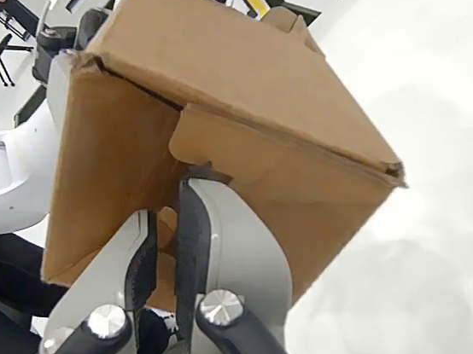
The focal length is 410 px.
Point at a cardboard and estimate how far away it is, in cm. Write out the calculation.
Location: (180, 84)
Endpoints: (64, 120), (387, 196)
Span in pixels = sqrt((387 - 64)^2 + (196 - 120)^2) = 332 px
Physical span ≈ 10.2 cm
Depth = focal length * physical span / span in pixels = 410 * 10.2 / 332 = 12.6 cm
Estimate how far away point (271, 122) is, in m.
0.118
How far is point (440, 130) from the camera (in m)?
0.419
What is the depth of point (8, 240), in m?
0.842
